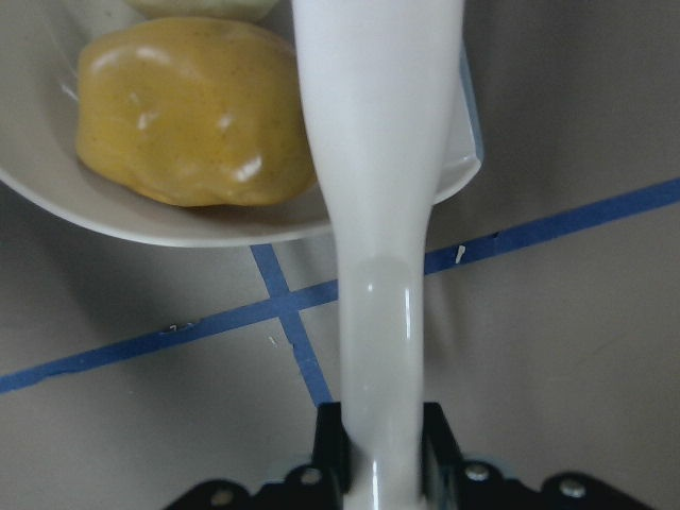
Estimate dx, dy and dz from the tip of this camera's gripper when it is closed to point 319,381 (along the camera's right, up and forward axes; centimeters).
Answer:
(-2.3, -0.3, 7.8)

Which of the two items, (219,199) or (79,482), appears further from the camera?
(79,482)

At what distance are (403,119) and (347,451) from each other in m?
0.091

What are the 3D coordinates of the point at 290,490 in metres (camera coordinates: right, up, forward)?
(-0.011, -0.051, 0.108)

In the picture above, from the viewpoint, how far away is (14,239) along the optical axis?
0.757 feet

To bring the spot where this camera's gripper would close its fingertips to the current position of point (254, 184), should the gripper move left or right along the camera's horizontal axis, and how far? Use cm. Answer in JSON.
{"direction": "left", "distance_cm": 4.2}

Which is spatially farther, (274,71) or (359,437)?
(274,71)

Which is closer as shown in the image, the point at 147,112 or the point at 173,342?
the point at 147,112

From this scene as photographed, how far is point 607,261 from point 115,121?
0.196m

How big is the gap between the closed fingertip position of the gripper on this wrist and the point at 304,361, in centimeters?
8.1

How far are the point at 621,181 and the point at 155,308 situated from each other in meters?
0.210

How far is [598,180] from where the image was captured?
0.194 m

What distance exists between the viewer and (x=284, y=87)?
16.2 cm

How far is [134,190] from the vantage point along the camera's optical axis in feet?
0.621

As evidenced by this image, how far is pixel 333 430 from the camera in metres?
0.139

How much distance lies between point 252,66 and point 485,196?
0.103 m

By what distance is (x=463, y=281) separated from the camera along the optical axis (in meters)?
0.214

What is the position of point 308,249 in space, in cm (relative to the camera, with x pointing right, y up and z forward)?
(-1.4, 0.3, 21.7)

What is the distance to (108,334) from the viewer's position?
9.55 inches

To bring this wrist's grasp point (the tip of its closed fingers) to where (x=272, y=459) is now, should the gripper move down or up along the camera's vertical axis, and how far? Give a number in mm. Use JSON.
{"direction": "down", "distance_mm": 48}

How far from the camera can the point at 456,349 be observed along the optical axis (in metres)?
0.225

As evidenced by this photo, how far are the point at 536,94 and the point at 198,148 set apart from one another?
0.413 feet

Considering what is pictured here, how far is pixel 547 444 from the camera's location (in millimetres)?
236

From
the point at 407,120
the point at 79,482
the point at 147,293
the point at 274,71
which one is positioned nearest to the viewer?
the point at 407,120

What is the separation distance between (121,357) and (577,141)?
22.9 centimetres

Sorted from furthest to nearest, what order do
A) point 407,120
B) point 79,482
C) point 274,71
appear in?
1. point 79,482
2. point 274,71
3. point 407,120

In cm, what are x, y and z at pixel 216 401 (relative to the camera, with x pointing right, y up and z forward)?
(-6.3, -7.3, 24.9)
